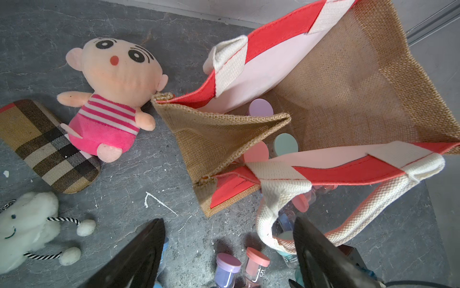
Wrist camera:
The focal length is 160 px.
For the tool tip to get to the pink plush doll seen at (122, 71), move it 15.5 centimetres left, 6.4 centimetres up and 18.6 centimetres forward.
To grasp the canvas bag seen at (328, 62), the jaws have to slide right.
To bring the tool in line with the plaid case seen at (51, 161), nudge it left.
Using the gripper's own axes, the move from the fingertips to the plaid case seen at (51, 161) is 25.7 centimetres left, 4.5 centimetres down and 13.1 centimetres forward.
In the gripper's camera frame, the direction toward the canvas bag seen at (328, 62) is up.
